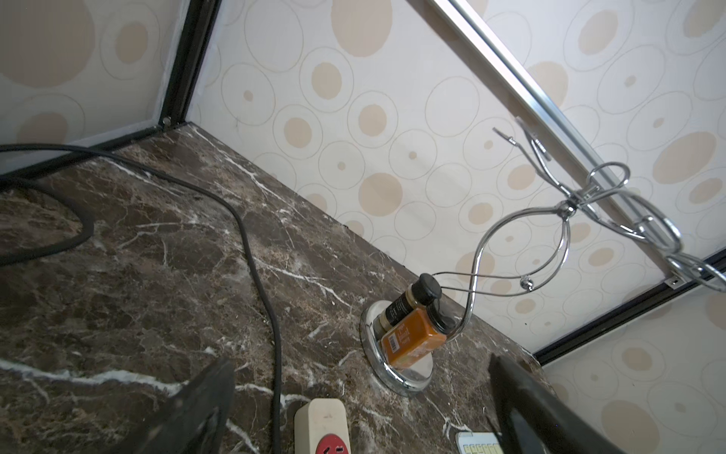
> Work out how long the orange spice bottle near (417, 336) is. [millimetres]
105
